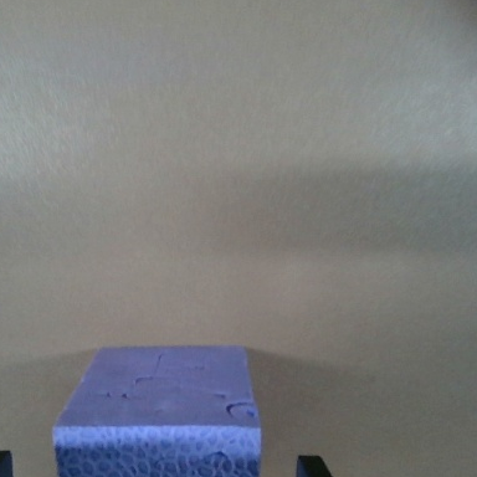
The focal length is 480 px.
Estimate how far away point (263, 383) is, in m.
0.20
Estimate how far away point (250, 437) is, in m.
0.14
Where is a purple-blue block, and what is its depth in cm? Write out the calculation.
Pixel: (158, 434)
Edge pixels: (59, 468), (258, 468)
Apparent size = 258 - 59 = 199 px
Physical size ~ 5.8 cm
Distance from the camera = focal length * physical size / apparent size = 480 * 5.8 / 199 = 14.0 cm
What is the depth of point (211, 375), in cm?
16.8
